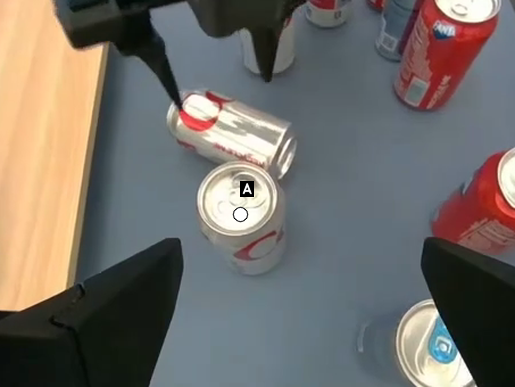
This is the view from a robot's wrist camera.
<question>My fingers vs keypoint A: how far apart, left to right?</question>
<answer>Maybe 2.9 centimeters to the left.</answer>
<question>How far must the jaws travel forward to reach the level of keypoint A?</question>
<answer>12.9 centimeters from the fingertips.</answer>
